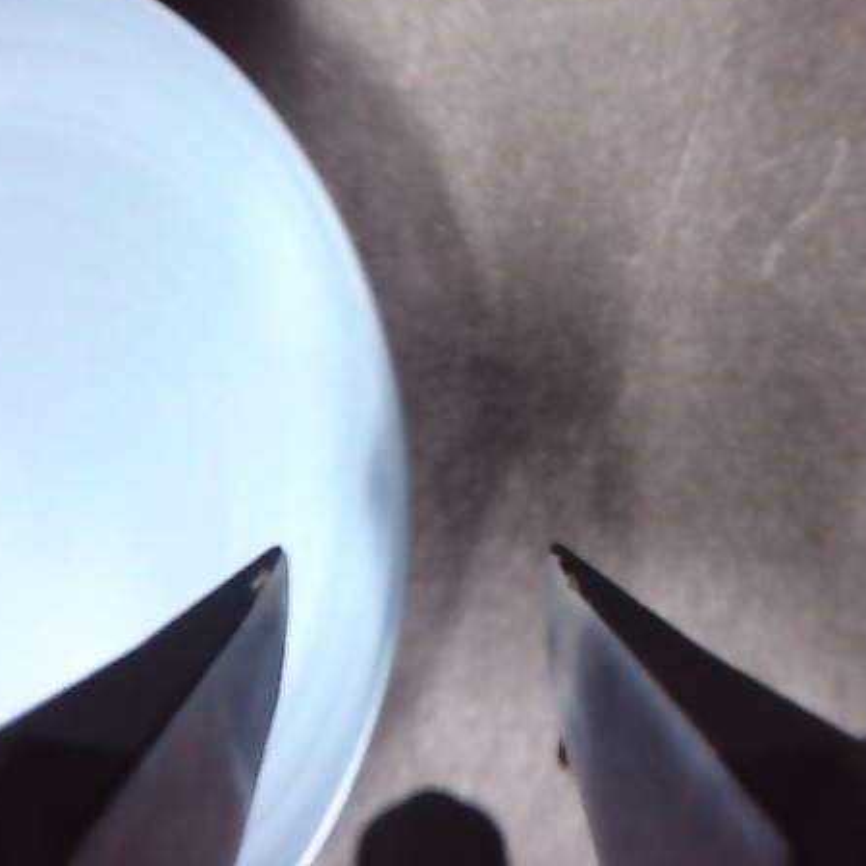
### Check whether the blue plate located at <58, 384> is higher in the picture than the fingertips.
Yes.

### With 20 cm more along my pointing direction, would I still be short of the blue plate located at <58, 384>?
No.

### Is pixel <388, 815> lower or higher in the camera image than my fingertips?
Lower.

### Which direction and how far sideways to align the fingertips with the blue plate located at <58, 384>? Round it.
8 cm left.

